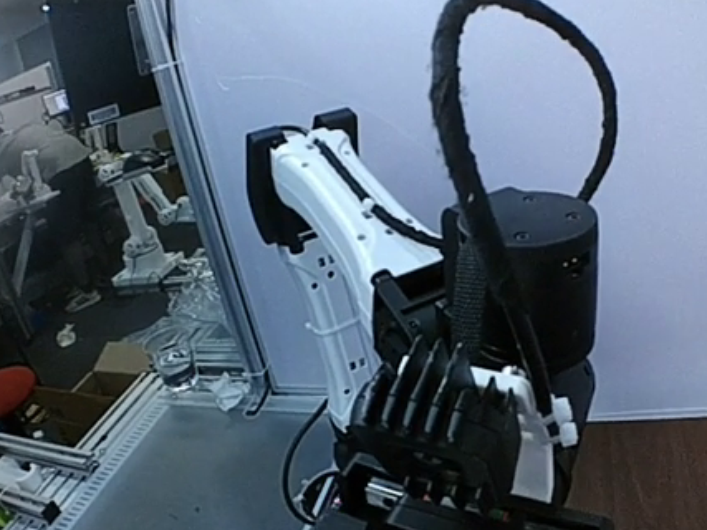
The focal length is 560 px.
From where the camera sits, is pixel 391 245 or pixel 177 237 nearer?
pixel 391 245

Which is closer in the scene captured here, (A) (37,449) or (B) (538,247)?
(B) (538,247)

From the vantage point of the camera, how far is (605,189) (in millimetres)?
607

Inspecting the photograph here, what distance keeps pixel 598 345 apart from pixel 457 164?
65.7cm

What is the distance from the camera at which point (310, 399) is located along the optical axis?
0.845m

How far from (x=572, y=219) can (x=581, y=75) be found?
0.438 metres

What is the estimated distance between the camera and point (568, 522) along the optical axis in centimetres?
15.9

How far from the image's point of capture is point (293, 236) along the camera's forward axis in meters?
0.489

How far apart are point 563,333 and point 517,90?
1.504 feet

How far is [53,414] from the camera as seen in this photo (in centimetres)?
161.1

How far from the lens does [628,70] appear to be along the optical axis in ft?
1.786

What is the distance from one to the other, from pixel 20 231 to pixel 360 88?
11.255ft

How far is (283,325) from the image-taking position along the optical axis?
82.1 cm

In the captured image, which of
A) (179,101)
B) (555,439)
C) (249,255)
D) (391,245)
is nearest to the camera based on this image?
(555,439)

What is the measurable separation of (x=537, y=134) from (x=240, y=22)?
375 millimetres

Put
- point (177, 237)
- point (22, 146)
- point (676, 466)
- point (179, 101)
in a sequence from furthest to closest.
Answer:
point (22, 146)
point (177, 237)
point (179, 101)
point (676, 466)

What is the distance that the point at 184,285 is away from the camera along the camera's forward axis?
119.1 centimetres

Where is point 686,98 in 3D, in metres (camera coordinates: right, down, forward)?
(0.372, -0.190, 0.537)

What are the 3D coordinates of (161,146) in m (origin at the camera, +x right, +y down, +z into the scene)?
(-0.300, -0.189, 0.837)

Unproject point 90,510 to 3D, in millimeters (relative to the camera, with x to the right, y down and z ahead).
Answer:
(-373, 347, 684)

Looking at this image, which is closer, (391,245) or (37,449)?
(391,245)

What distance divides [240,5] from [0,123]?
3460 mm

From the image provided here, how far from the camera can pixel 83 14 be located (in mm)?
694
